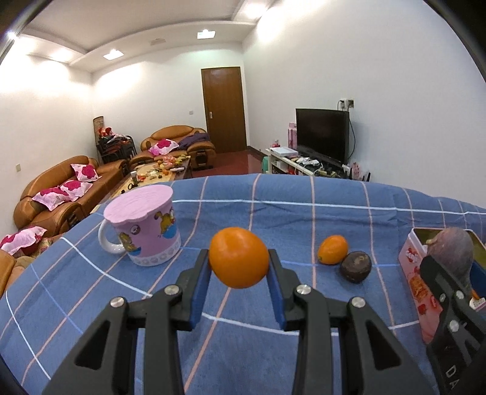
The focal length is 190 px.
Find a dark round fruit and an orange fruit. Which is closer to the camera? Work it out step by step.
Dark round fruit: pixel (355, 269), depth ~ 16.7 cm
Orange fruit: pixel (238, 255), depth ~ 9.5 cm
Compare the depths: 9.5 < 16.7
Answer: orange fruit
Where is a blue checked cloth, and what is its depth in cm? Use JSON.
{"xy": [237, 351], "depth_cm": 12.3}
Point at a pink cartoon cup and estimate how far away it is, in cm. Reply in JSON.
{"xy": [142, 218], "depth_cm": 18.4}
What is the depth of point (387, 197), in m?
0.222
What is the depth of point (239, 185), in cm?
29.8
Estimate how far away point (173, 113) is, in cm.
352.2
